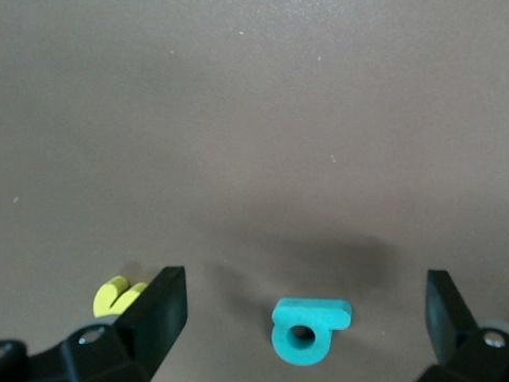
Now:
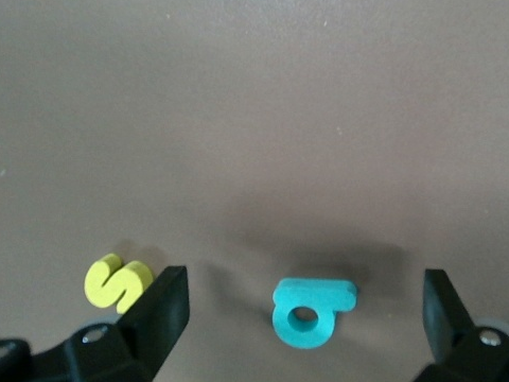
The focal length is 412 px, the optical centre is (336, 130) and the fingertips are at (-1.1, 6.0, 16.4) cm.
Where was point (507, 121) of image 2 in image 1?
[504, 131]
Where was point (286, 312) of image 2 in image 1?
[285, 330]
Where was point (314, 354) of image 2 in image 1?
[310, 371]
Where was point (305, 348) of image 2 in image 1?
[303, 365]
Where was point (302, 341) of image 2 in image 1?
[300, 358]
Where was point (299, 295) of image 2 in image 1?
[296, 315]
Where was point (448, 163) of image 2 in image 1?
[445, 173]
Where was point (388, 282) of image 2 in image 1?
[387, 289]
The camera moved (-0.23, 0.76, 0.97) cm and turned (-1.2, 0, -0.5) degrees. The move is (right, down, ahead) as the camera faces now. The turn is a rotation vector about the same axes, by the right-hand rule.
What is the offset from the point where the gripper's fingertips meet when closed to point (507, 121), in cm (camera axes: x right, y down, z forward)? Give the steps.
Match in image 1: (504, 131)
Lens distortion: small
With the camera's turn undone = (504, 131) rotated by (1.2, 0, 0.5) degrees = (504, 124)
Shift in x = 504 - 507 = -3 px, too small to triangulate
Depth ~ 15.3 cm
Right of the camera = (x - centre x) * depth / focal length = (507 - 336) * 15.3 / 412 = 6.4 cm
Down from the camera = (y - centre y) * depth / focal length = (121 - 130) * 15.3 / 412 = -0.3 cm
From the fingertips = (right, down, depth) - fingertips = (6.4, -0.3, 15.3) - (-1.1, 6.0, 16.4) = (7.5, -6.3, -1.1) cm
Between the fingers? no
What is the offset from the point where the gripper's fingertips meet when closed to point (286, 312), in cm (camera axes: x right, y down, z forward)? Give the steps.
Match in image 1: (285, 330)
Lens distortion: small
With the camera's turn undone = (285, 330) rotated by (1.2, 0, 0.5) degrees = (284, 319)
Shift in y = 319 - 312 = 7 px, too small to triangulate
Depth ~ 15.7 cm
Right of the camera = (x - centre x) * depth / focal length = (286 - 336) * 15.7 / 412 = -1.9 cm
Down from the camera = (y - centre y) * depth / focal length = (312 - 130) * 15.7 / 412 = 6.9 cm
From the fingertips = (right, down, depth) - fingertips = (-1.9, 6.9, 15.7) - (-1.1, 6.0, 16.4) = (-0.8, 0.9, -0.7) cm
Between the fingers? yes
